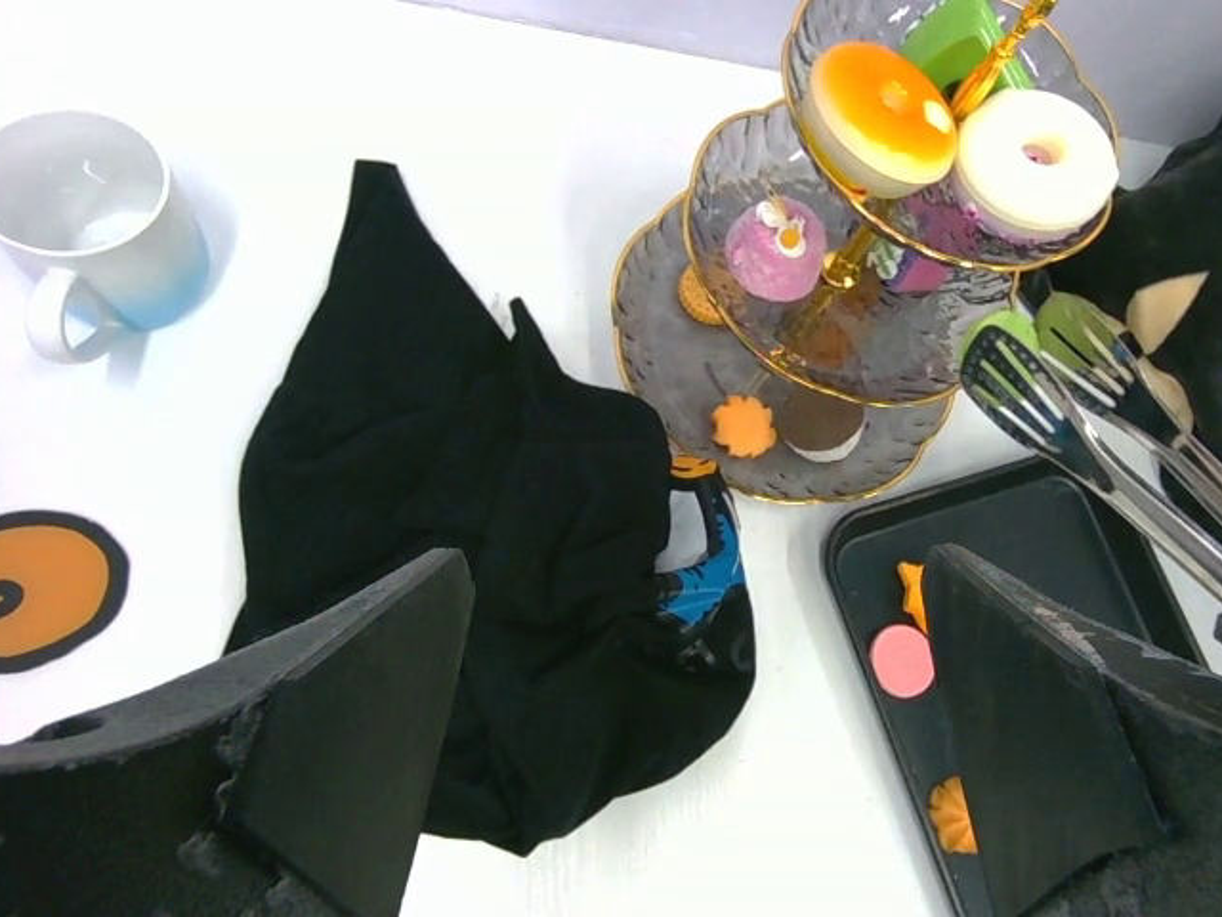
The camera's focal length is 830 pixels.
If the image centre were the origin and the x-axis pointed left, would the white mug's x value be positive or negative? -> Positive.
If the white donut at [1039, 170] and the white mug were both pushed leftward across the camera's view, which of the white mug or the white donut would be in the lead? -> The white mug.
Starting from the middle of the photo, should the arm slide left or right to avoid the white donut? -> Left.
